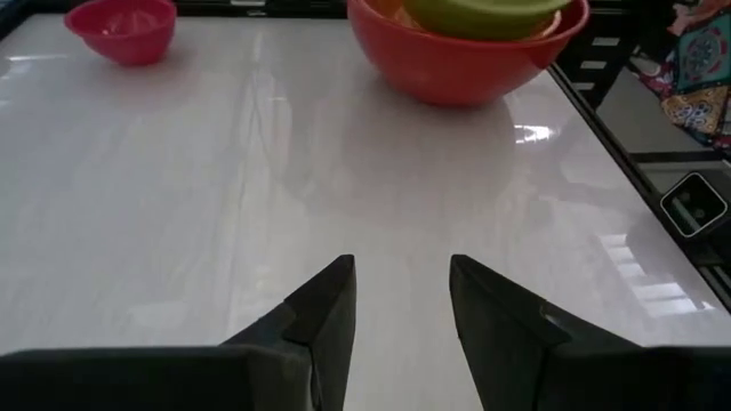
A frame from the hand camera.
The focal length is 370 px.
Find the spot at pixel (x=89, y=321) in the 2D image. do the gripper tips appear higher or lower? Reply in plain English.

The gripper tips are higher in the 2D image.

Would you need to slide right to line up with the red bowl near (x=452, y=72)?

yes

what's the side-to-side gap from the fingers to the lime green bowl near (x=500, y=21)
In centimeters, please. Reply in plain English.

Laterally, the lime green bowl near (x=500, y=21) lies away from the gripper tips by 10.1 cm right.

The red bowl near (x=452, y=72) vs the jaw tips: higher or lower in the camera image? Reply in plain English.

The red bowl near (x=452, y=72) is higher in the camera image.

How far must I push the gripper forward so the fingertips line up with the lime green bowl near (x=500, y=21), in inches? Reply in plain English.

For the fingertips to be even with the lime green bowl near (x=500, y=21), the arm must advance 9.9 in.

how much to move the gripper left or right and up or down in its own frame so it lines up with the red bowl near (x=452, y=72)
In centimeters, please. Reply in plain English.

The alignment correction needed for the red bowl near (x=452, y=72) in the gripper frame is 6.6 cm right and 5.8 cm up.

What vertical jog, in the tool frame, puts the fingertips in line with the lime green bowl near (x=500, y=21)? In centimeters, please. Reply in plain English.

In the gripper's frame, the vertical correction needed to align with the lime green bowl near (x=500, y=21) is 10.0 cm up.

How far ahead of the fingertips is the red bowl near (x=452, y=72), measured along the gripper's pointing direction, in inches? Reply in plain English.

In the pointing direction, the distance still to close between the jaws and the red bowl near (x=452, y=72) is 10.5 in.

